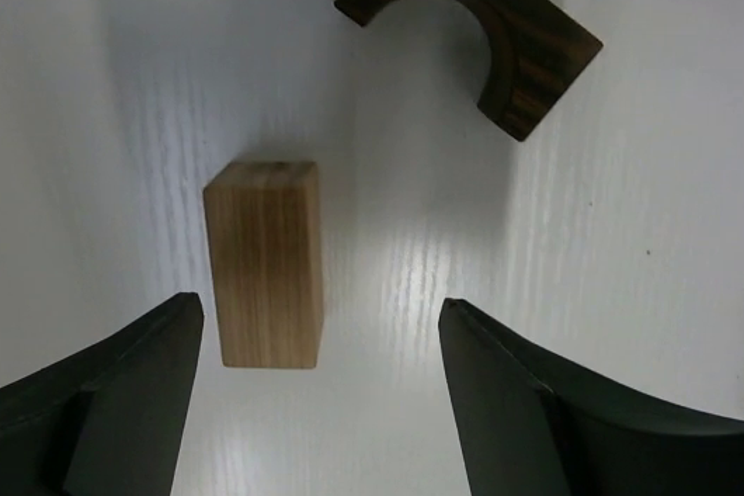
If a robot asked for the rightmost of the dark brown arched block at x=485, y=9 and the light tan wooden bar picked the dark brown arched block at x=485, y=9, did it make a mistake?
no
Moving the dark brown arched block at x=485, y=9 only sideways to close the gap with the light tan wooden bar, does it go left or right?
left
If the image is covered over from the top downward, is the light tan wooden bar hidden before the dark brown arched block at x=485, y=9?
no
